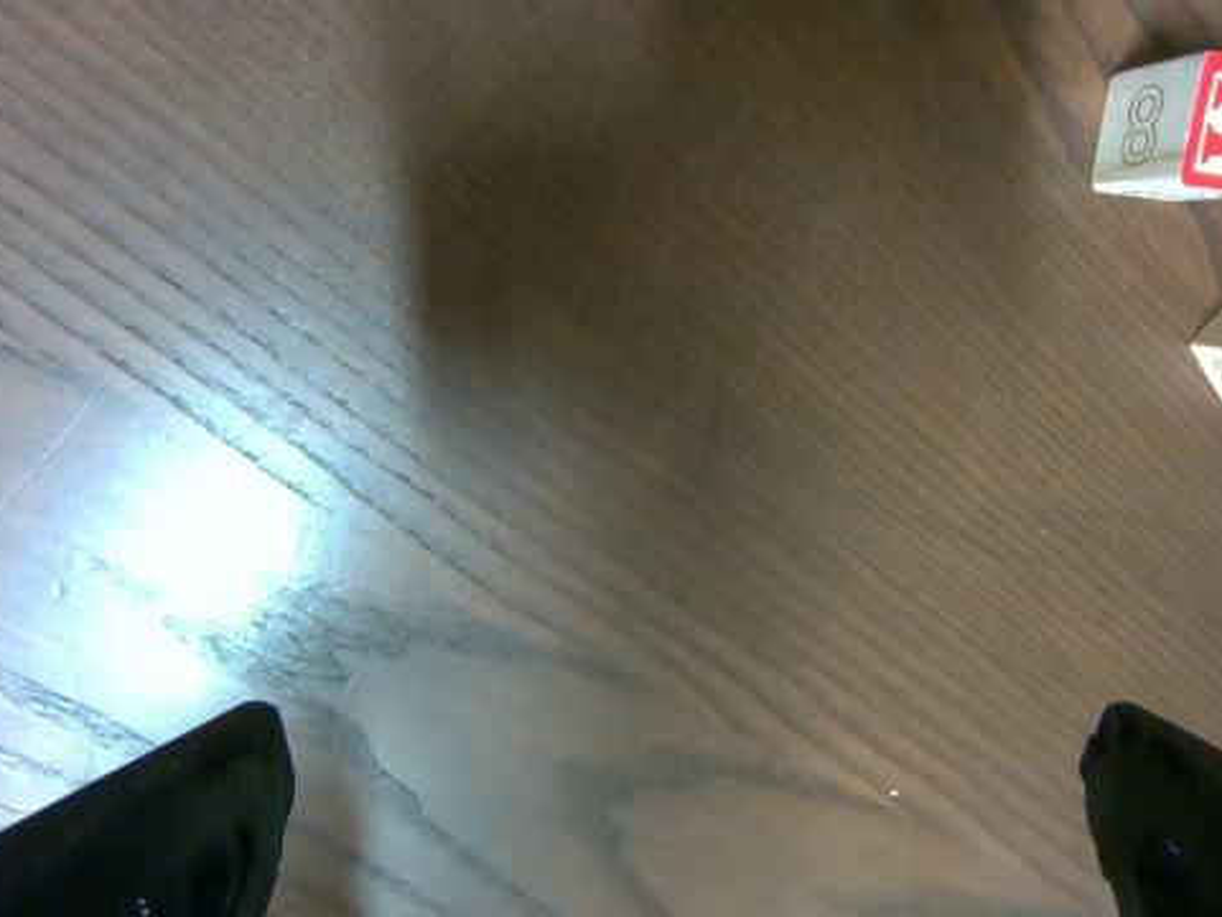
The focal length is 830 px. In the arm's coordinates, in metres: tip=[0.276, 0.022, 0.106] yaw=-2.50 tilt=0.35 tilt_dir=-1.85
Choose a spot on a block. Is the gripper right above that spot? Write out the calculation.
Block: pixel (1202, 105)
Spot straight below the gripper: (541, 481)
Offset right in the picture ≈ 0.153 m
Offset up in the picture ≈ 0.091 m
Picture right, in the arm's axes = (cos(yaw), sin(yaw)) = (cos(-2.50), sin(-2.50)) = (-0.801, -0.598)
Picture up, in the arm's axes = (-sin(yaw), cos(yaw)) = (0.598, -0.801)
Move = offset right × picture right + offset up × picture up = 0.153 × (-0.801, -0.598) + 0.091 × (0.598, -0.801) = (-0.068, -0.164) m
Goal = tip + move = (0.276, 0.022) + (-0.068, -0.164) = (0.208, -0.142) m
Distance to move = √((-0.068)² + (-0.164)²) = 0.178 m
Lined up (within 0.02 m)? 0.178 ≥ 0.02, so no
